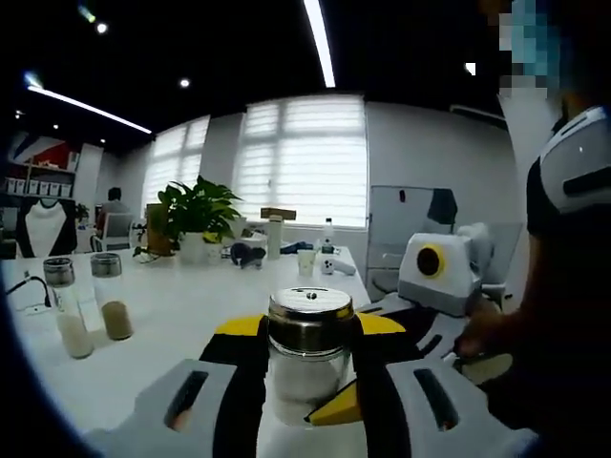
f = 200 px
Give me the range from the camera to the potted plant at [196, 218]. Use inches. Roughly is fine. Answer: Estimated at 28 inches.
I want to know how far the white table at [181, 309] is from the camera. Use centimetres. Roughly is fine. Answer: Its depth is about 31 centimetres.
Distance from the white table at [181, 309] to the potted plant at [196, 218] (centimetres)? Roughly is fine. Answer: They're about 48 centimetres apart.
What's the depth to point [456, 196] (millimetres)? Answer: Close to 1834 millimetres.
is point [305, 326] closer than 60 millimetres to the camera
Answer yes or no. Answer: No
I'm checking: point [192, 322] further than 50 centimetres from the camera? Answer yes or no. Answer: No
